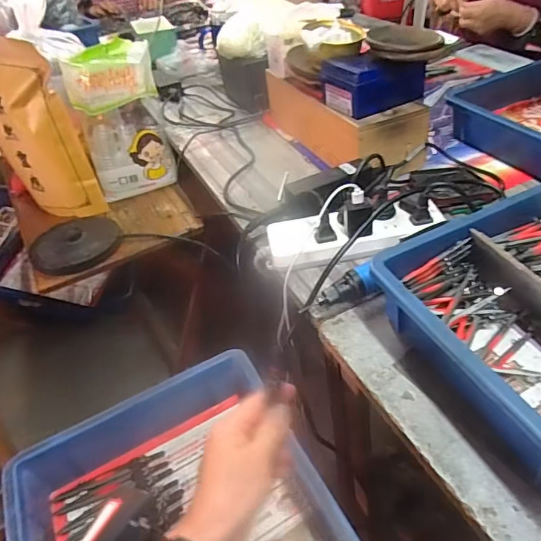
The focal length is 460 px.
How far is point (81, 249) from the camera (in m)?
0.783
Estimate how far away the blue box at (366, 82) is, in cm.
71.2
